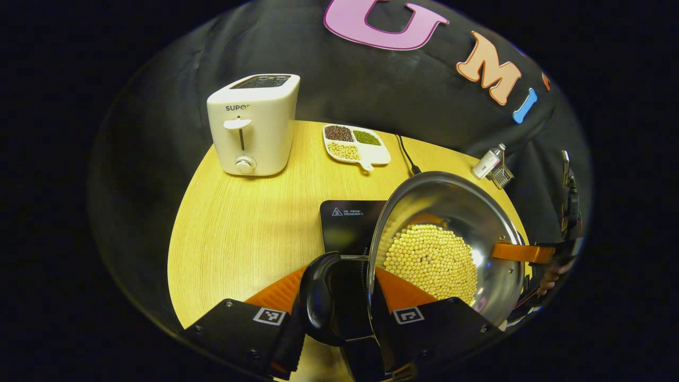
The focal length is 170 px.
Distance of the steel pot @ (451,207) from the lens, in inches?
Roughly 8.2 in.
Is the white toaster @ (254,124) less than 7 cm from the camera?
No.
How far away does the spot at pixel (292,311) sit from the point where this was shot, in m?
Roughly 0.070 m.
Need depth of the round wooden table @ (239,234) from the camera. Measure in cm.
Roughly 19.3 cm.
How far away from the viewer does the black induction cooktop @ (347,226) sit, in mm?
Roughly 199 mm.
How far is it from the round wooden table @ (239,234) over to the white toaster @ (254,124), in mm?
Roughly 160 mm.
